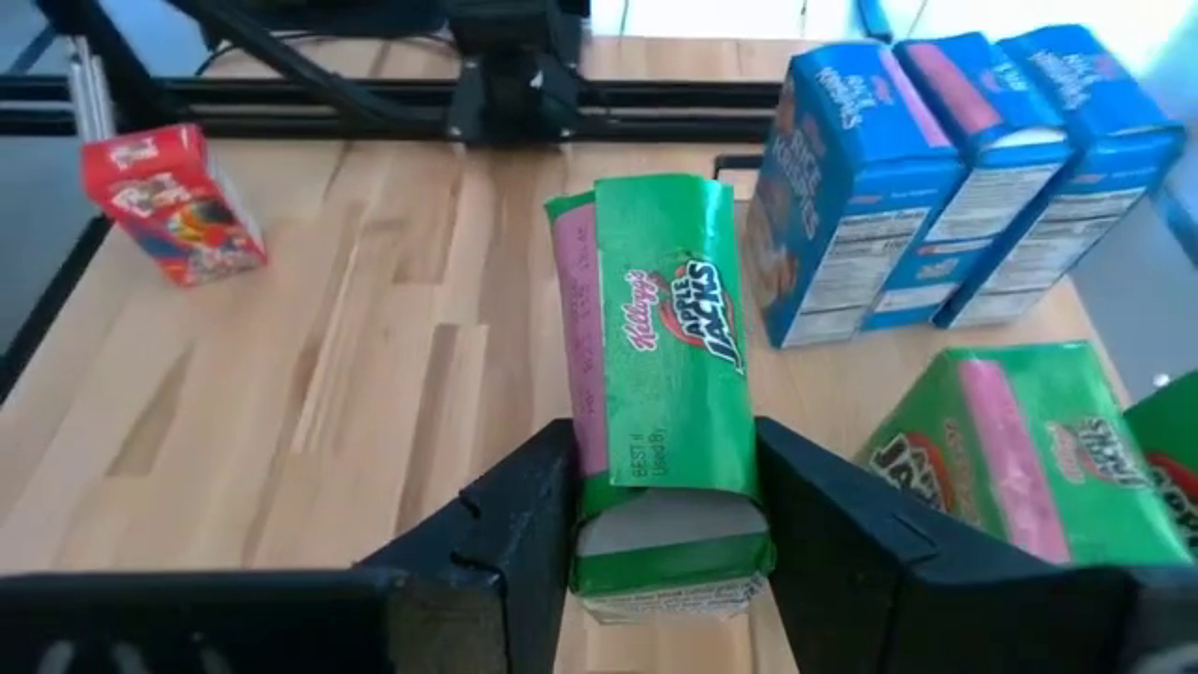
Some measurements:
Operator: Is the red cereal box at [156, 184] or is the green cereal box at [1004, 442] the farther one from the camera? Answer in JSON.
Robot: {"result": "red cereal box"}
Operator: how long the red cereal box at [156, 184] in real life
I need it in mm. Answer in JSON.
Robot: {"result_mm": 127}
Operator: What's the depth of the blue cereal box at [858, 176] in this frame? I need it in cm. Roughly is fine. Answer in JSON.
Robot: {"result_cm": 21}
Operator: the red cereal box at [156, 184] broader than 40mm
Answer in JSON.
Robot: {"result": true}
